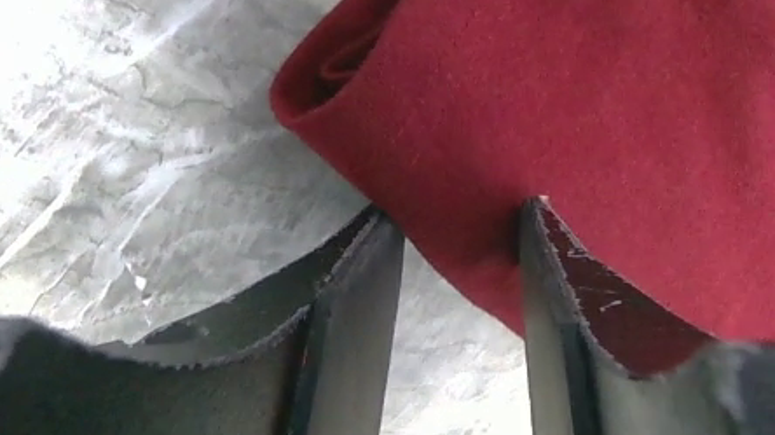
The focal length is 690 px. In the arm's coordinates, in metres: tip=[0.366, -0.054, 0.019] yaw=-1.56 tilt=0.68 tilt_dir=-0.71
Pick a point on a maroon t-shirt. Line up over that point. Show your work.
Maroon t-shirt: pixel (730, 11)
Going straight down, the gripper lands at: (451, 203)
Gap right in the picture ≈ 0.077 m
Gap up in the picture ≈ 0.036 m
Picture right, in the arm's axes = (cos(yaw), sin(yaw)) = (cos(-1.56), sin(-1.56)) = (0.011, -1.000)
Picture up, in the arm's axes = (-sin(yaw), cos(yaw)) = (1.000, 0.011)
Move = gap right · picture right + gap up · picture up = 0.077 · (0.011, -1.000) + 0.036 · (1.000, 0.011) = (0.037, -0.077) m
Target = tip + move = (0.366, -0.054) + (0.037, -0.077) = (0.403, -0.131) m
Length of the move = √(0.037² + (-0.077)²) = 0.085 m
Already lined up (within 0.02 m)? 0.085 ≥ 0.02, so no
